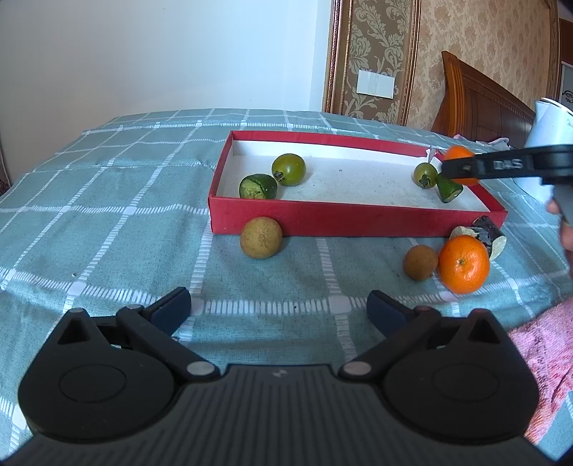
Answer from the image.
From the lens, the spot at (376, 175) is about 12.8 in away.
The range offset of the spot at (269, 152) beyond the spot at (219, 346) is 8.7 in.
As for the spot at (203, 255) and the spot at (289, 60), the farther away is the spot at (289, 60).
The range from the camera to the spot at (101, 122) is 27.3 in.
